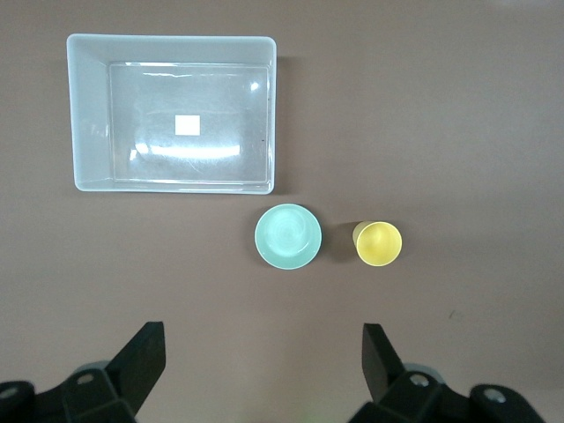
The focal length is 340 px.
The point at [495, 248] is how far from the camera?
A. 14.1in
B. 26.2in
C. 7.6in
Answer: B
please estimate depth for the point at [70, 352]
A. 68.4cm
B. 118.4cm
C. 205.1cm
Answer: A
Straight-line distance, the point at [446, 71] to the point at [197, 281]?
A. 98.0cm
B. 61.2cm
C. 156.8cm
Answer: B
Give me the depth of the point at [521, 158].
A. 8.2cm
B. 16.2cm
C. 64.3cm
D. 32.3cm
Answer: C
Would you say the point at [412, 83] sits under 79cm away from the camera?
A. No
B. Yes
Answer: B
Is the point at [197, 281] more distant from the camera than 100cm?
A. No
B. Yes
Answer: A
